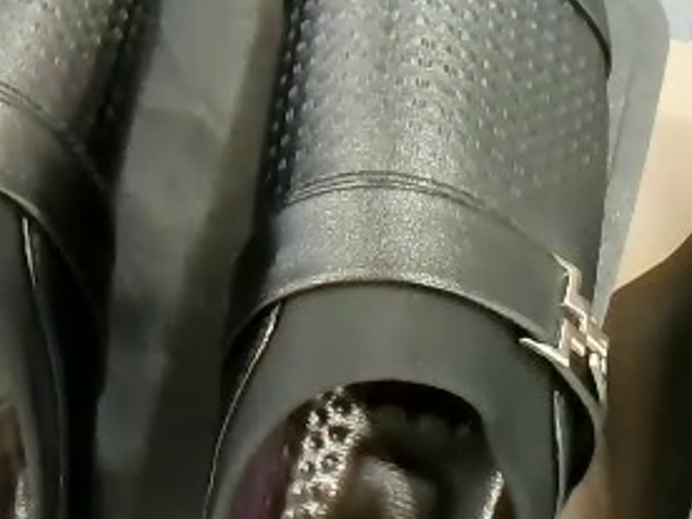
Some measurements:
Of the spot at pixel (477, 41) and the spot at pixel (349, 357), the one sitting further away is the spot at pixel (477, 41).
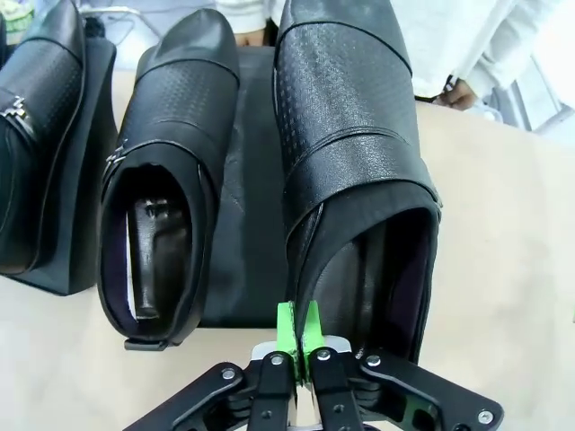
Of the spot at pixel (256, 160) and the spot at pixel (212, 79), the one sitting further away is the spot at pixel (256, 160).
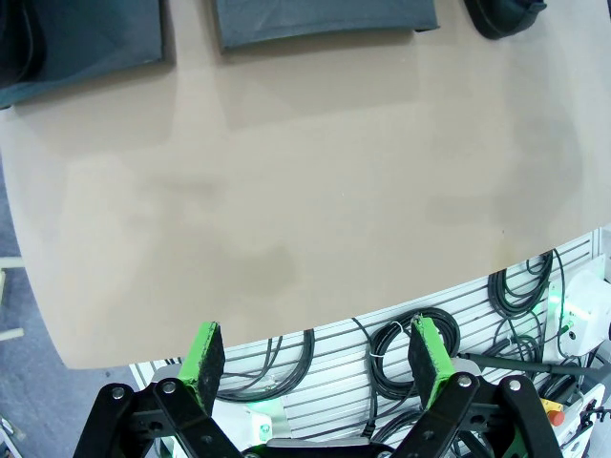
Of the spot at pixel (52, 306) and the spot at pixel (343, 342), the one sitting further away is the spot at pixel (343, 342).
